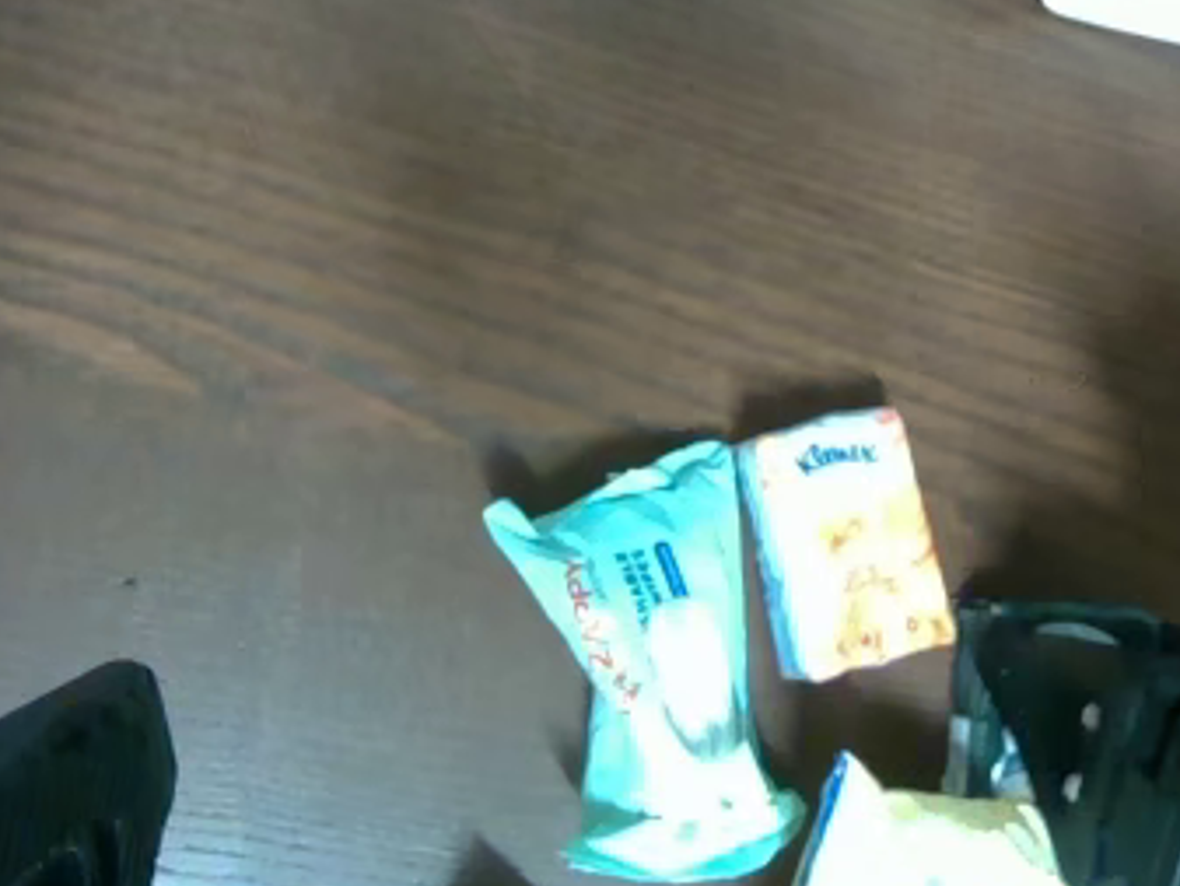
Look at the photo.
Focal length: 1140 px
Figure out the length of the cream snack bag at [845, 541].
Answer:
7.3 cm.
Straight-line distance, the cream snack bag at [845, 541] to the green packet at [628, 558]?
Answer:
6.6 cm.
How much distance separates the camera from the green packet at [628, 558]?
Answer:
31.6 cm.
